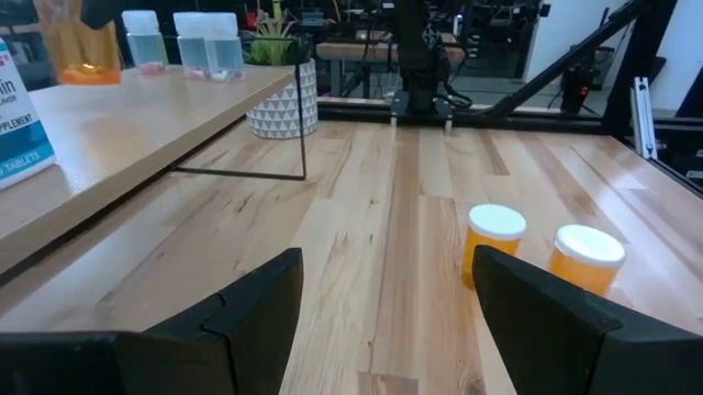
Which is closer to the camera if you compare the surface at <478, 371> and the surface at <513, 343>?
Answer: The surface at <513, 343> is closest.
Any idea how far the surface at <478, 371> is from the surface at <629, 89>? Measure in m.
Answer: Somewhere around 0.640 metres.
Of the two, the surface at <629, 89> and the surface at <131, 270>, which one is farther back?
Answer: The surface at <629, 89> is more distant.
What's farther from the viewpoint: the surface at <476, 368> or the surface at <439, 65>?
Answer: That would be the surface at <439, 65>.
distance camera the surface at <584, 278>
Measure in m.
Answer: Somewhere near 0.255 metres.
